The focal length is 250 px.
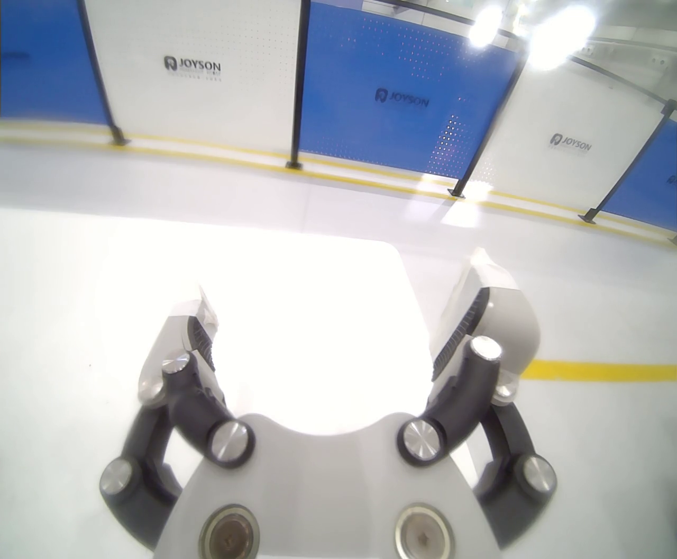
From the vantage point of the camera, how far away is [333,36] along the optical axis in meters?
1.573

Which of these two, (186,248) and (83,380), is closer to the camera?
(83,380)

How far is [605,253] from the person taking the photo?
2091 millimetres

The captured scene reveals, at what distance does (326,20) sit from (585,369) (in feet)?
8.348

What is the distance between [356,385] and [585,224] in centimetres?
335.3

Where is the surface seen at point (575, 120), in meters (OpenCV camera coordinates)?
(1.933, -1.174, 1.879)

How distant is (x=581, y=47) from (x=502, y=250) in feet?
4.960

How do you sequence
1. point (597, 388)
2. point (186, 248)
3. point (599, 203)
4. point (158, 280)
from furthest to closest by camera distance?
1. point (599, 203)
2. point (597, 388)
3. point (186, 248)
4. point (158, 280)

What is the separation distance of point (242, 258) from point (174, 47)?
2.197 meters

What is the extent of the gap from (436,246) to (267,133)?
1.591 meters

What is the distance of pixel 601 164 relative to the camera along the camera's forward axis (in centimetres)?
209.4

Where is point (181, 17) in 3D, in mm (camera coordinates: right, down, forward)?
(-1016, -1645, 1531)

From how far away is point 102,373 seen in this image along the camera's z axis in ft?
0.803

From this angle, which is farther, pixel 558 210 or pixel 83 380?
pixel 558 210

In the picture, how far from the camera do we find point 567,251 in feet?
6.579

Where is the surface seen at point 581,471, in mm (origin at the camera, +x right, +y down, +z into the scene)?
(1022, 851, 929)

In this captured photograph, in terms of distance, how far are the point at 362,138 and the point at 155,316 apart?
2.071 meters

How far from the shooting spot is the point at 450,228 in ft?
6.313

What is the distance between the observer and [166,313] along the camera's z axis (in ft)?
1.006

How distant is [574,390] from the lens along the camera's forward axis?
1177 mm

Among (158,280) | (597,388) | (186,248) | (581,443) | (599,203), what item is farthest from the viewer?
(599,203)

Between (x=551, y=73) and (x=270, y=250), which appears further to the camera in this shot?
(x=551, y=73)

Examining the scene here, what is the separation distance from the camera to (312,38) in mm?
1586
